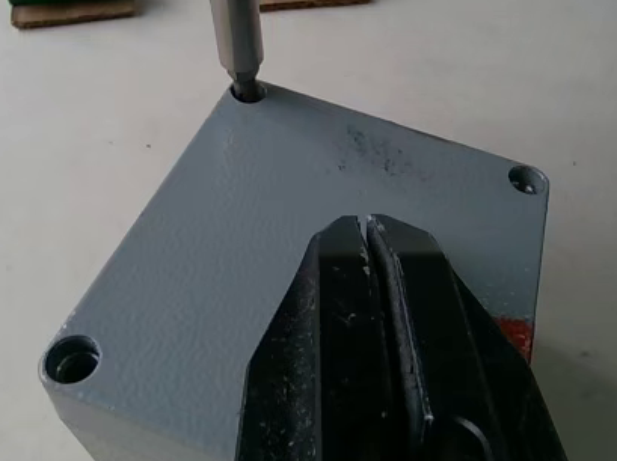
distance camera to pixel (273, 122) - 5.0 inches
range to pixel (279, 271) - 4.0 inches
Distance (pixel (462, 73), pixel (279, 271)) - 6.0 inches
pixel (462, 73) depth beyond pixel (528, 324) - 4.9 inches
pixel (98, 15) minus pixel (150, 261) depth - 4.5 inches
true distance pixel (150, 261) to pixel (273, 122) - 1.6 inches
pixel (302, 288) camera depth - 3.3 inches
